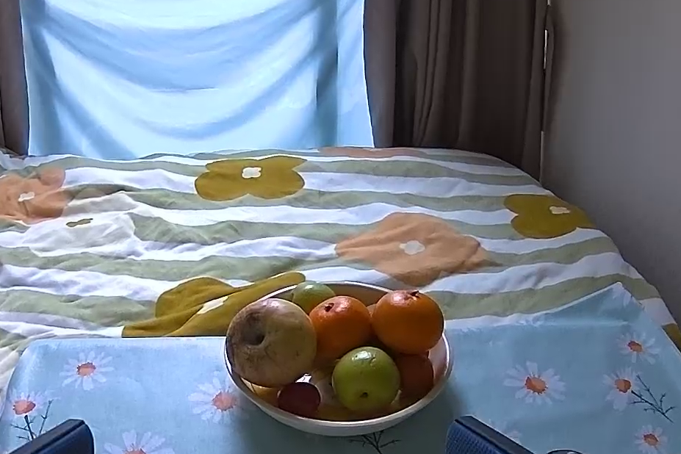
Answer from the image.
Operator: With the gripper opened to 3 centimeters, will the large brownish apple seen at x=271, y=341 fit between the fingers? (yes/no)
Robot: no
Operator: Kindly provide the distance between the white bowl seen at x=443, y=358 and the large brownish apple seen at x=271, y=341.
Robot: 15.7 centimeters
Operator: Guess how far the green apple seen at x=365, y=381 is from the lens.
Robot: 41.7 centimeters
